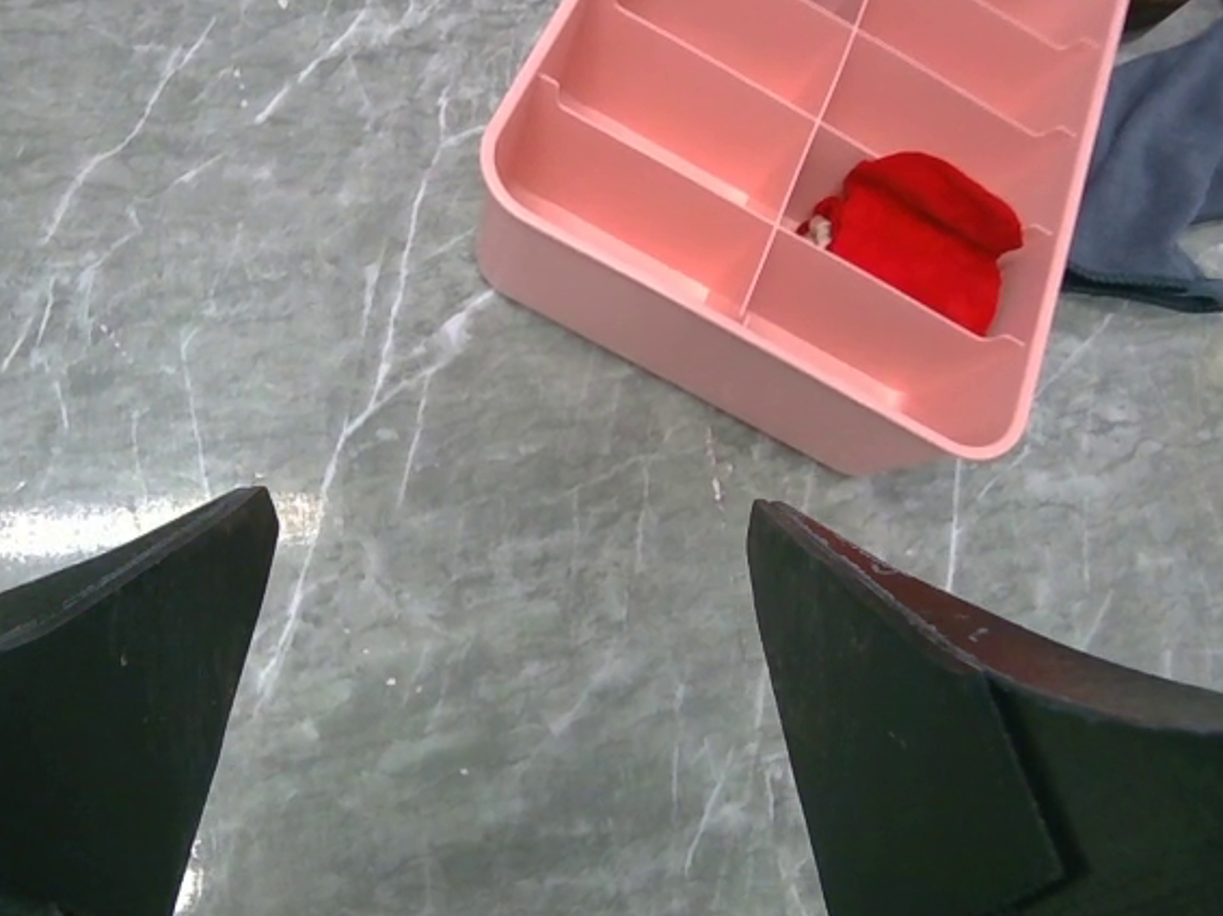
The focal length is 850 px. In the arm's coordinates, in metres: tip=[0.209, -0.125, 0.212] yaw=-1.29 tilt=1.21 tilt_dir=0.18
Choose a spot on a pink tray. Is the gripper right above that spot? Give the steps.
Pink tray: at (692, 100)
Going straight down, the gripper lands at: (396, 608)
Error right in the image ≈ 0.113 m
Error up in the image ≈ 0.227 m
Image right, in the arm's axes = (cos(yaw), sin(yaw)) = (cos(-1.29), sin(-1.29)) = (0.277, -0.961)
Image up, in the arm's axes = (-sin(yaw), cos(yaw)) = (0.961, 0.277)
Move = error right * image right + error up * image up = 0.113 * (0.277, -0.961) + 0.227 * (0.961, 0.277) = (0.249, -0.046) m
Target = tip + move = (0.209, -0.125) + (0.249, -0.046) = (0.458, -0.171) m
Length of the move = sqrt(0.249^2 + (-0.046)^2) = 0.253 m
Lined up (within 0.02 m)? 0.253 >= 0.02, so no
